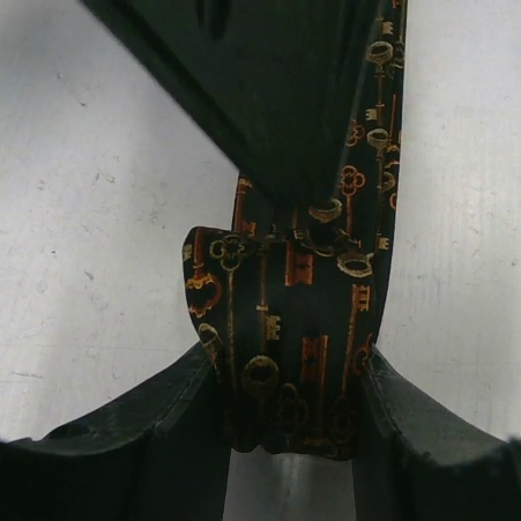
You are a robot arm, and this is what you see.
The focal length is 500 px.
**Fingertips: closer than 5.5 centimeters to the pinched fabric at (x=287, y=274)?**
Yes.

